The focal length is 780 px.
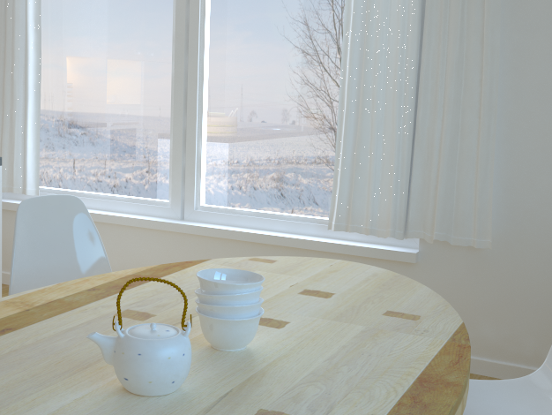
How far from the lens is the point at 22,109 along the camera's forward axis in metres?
4.68

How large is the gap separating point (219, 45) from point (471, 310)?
1.89 metres

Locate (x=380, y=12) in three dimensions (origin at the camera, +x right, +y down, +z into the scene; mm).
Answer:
(488, -910, 3652)

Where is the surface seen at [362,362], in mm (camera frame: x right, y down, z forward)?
(182, 325, 1678)

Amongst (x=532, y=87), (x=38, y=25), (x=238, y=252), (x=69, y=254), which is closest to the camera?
(x=69, y=254)

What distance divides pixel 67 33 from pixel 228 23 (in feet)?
3.66

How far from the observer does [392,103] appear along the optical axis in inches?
145

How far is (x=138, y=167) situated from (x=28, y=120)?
0.75 metres

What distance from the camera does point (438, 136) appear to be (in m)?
3.63

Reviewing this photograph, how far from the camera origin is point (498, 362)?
3.72m

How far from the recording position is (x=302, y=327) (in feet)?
6.24

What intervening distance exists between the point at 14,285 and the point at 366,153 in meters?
1.84

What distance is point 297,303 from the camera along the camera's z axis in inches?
83.2

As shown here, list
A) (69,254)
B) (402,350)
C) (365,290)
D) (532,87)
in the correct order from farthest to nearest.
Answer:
(532,87)
(69,254)
(365,290)
(402,350)

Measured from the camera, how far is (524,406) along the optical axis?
2.22 meters

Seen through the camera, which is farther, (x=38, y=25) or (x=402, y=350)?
(x=38, y=25)

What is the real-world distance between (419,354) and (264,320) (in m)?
0.39

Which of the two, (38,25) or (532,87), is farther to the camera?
(38,25)

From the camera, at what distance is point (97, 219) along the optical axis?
4.54 m

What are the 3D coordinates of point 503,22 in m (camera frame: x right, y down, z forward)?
(1.01, -0.83, 3.53)

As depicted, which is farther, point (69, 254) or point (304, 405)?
point (69, 254)

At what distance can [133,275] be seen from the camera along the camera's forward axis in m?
2.34

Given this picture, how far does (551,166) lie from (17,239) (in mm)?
2304
